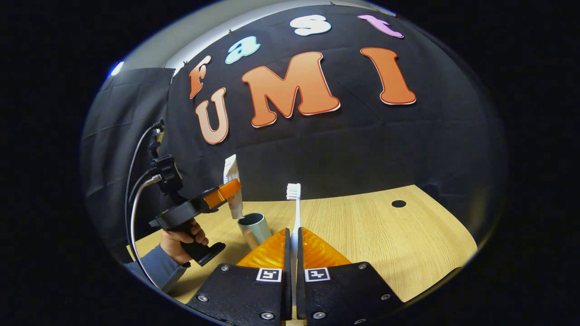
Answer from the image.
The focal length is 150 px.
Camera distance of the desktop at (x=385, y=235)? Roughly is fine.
260 mm
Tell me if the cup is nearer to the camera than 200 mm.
no
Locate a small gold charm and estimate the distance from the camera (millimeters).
not in frame
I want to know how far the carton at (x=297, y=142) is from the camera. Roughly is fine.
not in this picture
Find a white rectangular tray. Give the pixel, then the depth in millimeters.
white rectangular tray not found
